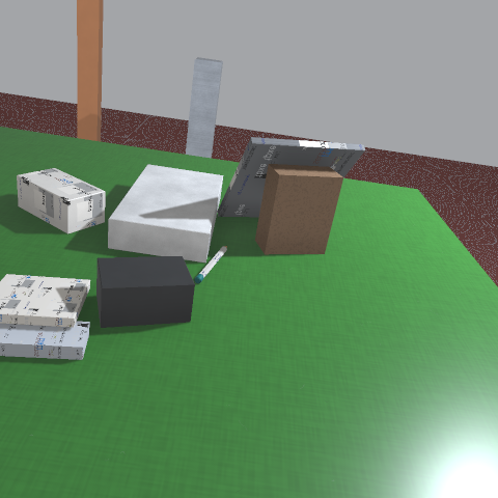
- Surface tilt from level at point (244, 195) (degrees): 55
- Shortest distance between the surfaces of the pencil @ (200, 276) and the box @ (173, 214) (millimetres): 5
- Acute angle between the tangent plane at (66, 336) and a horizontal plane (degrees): 0
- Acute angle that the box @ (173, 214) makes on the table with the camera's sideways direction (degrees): 88
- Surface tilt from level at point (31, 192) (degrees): 90
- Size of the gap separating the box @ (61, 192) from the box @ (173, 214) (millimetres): 25
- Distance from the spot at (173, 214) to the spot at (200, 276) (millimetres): 111
